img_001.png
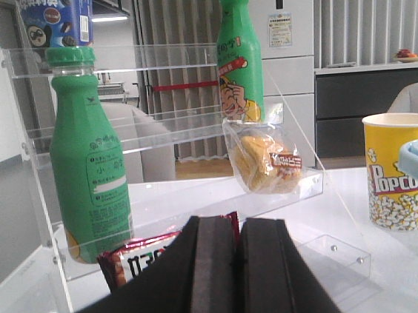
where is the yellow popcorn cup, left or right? right
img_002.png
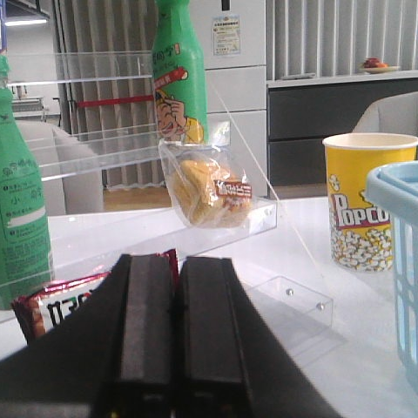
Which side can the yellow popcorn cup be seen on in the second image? right
